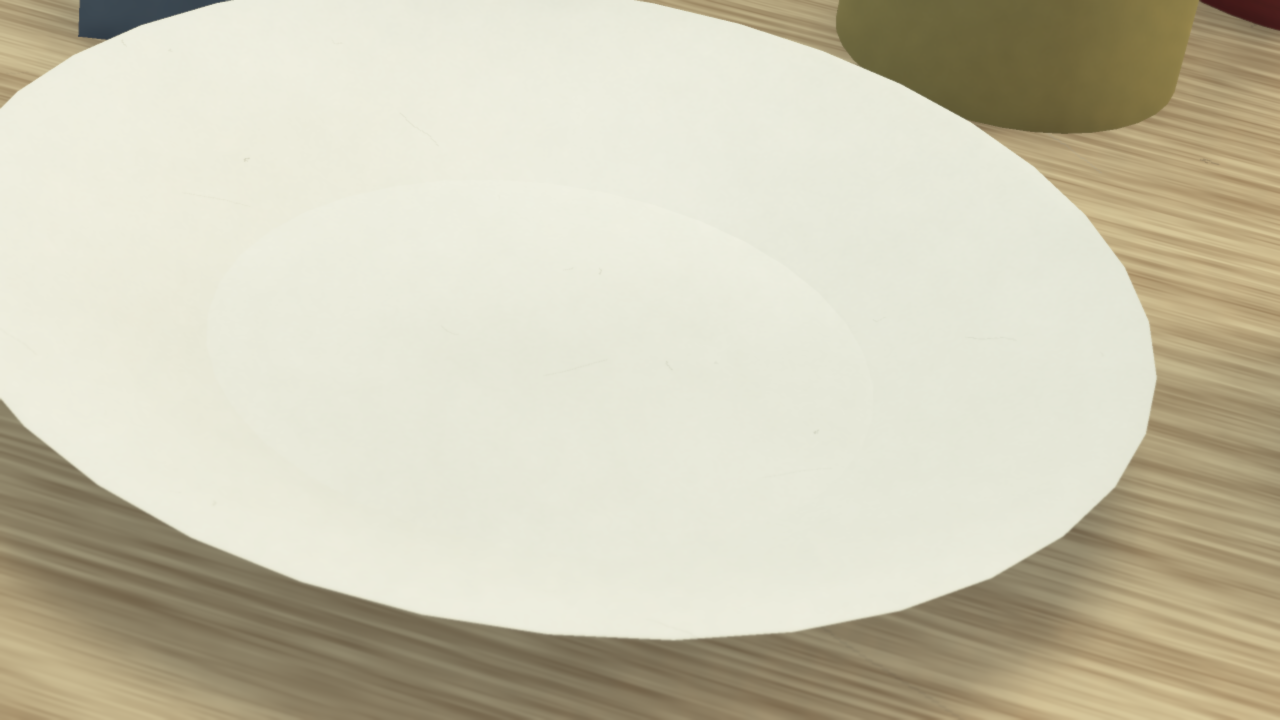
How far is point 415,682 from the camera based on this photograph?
34.5 cm

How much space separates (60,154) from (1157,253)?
0.555ft

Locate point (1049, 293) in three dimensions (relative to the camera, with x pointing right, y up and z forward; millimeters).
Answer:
(57, 9, 410)

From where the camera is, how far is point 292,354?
392 mm

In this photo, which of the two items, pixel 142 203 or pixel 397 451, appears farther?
pixel 142 203

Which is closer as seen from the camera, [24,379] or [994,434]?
[24,379]

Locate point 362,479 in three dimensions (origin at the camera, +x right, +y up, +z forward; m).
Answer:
(-0.035, -0.015, 0.371)

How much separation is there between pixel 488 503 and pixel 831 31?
16.4 centimetres

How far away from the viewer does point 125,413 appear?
1.180 feet

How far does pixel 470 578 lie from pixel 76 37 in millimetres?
164

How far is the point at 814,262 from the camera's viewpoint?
1.406 feet

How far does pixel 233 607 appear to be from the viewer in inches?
13.86

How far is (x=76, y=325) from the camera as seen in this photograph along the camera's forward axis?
37.5cm

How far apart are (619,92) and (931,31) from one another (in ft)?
0.200

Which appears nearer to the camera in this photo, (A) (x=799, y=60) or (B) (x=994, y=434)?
(B) (x=994, y=434)

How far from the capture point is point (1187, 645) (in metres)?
0.372

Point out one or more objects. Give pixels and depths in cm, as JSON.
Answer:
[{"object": "plate", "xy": [558, 313], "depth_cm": 41.0}]

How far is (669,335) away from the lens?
409 mm
